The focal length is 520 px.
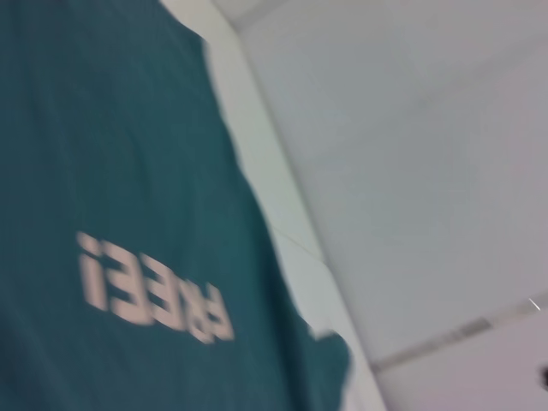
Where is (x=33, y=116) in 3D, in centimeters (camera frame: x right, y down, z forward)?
(-15.4, -6.0, 34.5)

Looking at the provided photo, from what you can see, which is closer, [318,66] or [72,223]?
[72,223]

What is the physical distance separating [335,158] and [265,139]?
150 mm

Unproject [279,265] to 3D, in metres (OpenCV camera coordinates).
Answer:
(0.013, 0.066, 0.604)

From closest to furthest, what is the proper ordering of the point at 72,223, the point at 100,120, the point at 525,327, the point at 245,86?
the point at 72,223, the point at 100,120, the point at 525,327, the point at 245,86

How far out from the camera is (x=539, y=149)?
862 millimetres

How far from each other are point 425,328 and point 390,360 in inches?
3.08

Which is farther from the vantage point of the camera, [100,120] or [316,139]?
[316,139]

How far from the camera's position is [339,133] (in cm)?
102.5

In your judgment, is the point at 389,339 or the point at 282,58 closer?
the point at 389,339

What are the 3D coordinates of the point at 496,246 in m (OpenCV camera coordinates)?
(0.367, 0.060, 0.849)

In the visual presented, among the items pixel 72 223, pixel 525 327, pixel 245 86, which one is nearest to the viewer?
pixel 72 223

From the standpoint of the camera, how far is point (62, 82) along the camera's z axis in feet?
1.31

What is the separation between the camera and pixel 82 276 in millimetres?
312

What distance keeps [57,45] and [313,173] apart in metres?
0.66

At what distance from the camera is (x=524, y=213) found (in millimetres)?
845

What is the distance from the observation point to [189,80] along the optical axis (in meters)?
0.69

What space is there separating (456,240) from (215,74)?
1.591ft

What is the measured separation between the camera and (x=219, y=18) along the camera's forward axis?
3.606 ft

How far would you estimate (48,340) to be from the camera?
258 millimetres

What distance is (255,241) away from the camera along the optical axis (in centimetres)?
62.2

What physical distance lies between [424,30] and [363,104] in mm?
178

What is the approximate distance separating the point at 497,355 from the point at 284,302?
1.402 feet
